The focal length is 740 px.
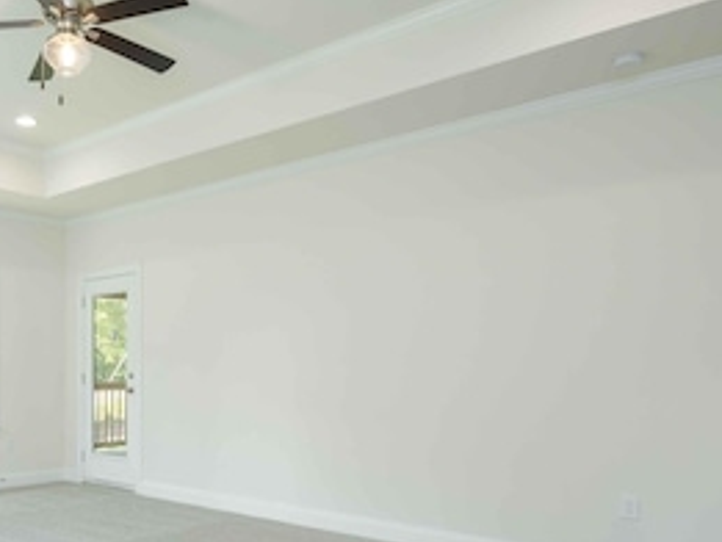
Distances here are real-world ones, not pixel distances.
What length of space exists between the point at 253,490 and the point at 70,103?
317cm

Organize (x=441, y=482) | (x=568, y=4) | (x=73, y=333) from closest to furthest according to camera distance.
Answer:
(x=568, y=4) → (x=441, y=482) → (x=73, y=333)

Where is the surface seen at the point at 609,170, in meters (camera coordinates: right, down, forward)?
(1.25, -0.50, 4.63)

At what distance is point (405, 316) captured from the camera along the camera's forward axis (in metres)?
5.15

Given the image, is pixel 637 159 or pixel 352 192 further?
pixel 352 192

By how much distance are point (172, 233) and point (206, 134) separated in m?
1.46

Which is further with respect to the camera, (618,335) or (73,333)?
(73,333)

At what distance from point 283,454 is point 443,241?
1918mm

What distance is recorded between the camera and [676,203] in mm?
4452

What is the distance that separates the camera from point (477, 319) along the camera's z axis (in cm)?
490

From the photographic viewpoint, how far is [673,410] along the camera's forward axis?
4302 mm

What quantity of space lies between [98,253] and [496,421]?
4.09 m

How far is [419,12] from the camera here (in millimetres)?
4344

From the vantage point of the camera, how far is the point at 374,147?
17.6 ft

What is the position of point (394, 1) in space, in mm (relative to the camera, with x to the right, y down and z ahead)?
(98, -1330, 4189)

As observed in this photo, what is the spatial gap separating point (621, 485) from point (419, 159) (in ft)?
7.57

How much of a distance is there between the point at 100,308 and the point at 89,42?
391 centimetres

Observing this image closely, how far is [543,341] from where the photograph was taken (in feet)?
15.4

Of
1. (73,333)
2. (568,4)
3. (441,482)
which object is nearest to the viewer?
(568,4)

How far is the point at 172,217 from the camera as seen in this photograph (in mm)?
6387

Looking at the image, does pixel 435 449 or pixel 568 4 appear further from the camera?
pixel 435 449

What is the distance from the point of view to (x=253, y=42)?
446cm

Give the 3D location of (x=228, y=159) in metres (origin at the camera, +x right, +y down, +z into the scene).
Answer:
(-0.98, -0.79, 5.42)
